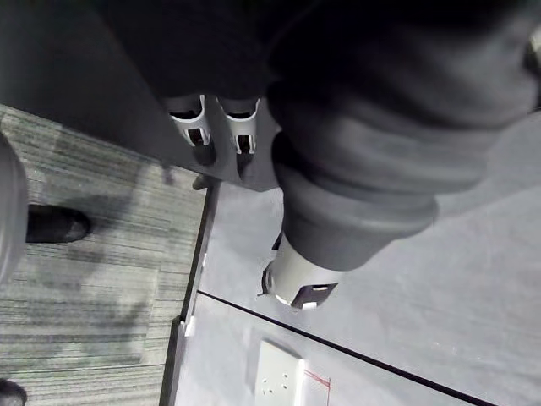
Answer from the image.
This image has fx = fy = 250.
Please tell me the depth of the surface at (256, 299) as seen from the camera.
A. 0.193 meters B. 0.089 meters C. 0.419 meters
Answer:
C
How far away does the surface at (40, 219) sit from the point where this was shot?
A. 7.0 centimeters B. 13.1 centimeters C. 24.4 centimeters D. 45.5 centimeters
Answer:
D
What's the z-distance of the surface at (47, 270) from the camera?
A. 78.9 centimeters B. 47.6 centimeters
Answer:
B
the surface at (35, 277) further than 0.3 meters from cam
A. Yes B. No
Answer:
A
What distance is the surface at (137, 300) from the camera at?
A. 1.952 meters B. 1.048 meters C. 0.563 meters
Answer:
C
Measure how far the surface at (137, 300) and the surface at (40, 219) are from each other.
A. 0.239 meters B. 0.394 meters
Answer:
A
